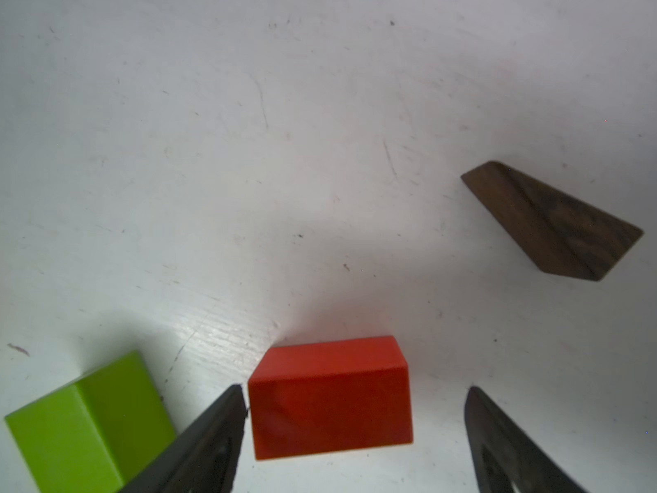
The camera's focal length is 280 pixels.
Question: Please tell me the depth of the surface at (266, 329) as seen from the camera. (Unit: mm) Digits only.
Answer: 132

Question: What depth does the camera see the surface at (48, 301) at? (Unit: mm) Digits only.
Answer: 134

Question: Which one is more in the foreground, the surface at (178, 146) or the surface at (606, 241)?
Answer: surface at (606, 241)

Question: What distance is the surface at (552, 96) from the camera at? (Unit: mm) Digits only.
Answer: 124

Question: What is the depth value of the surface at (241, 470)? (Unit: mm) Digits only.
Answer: 137

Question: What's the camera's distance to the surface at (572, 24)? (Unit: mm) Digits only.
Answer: 123

